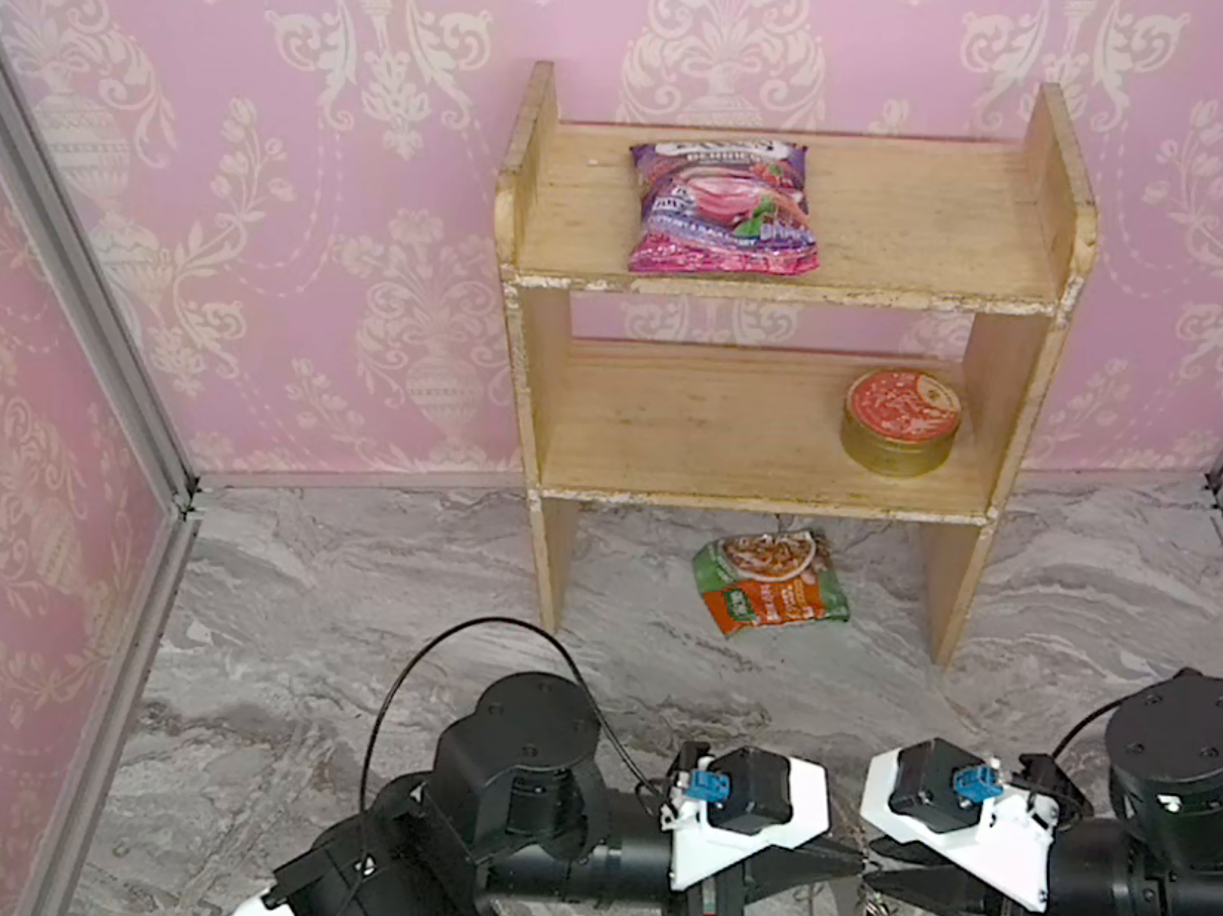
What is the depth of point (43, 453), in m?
1.022
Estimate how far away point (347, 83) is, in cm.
92.7
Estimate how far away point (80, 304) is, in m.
1.051
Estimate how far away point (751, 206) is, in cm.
76.9
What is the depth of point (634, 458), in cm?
96.3
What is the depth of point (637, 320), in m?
1.113
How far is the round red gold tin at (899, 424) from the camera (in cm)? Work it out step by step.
Physical size: about 9.8 cm
Edge pixels: (843, 407), (955, 440)
Size in pixels = sqrt((955 - 843)^2 + (440 - 407)^2) = 117 px
Focal length: about 1100 px
Depth = focal length * physical size / size in pixels = 1100 * 9.8 / 117 = 92.1 cm
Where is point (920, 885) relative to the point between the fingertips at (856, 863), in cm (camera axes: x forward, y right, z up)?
-4.9, 2.2, 0.2
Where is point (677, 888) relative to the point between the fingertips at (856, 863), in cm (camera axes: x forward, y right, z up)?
-4.2, -9.6, -0.2
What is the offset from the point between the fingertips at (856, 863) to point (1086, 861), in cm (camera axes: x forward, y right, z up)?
-9.9, 8.1, 2.6
